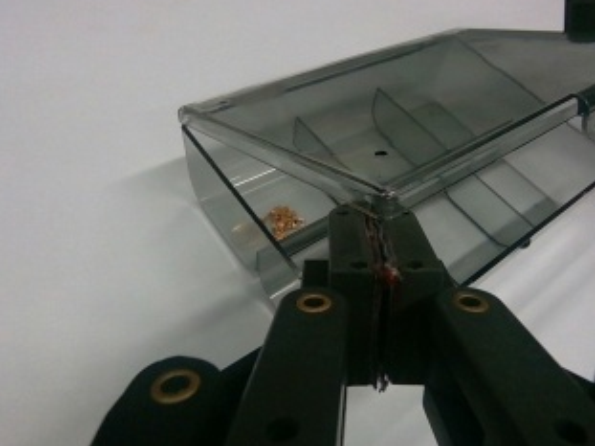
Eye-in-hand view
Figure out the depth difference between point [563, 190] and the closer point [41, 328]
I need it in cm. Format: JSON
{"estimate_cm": 7.6}
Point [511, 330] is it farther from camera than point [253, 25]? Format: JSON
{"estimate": false}
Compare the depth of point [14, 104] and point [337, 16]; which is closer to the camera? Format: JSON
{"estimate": "point [14, 104]"}
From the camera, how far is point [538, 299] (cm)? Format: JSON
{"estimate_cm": 20.0}
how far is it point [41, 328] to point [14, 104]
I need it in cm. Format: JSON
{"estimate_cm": 13.9}
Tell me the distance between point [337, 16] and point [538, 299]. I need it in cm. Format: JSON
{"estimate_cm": 26.9}
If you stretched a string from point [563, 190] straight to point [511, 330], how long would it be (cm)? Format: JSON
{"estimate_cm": 22.7}
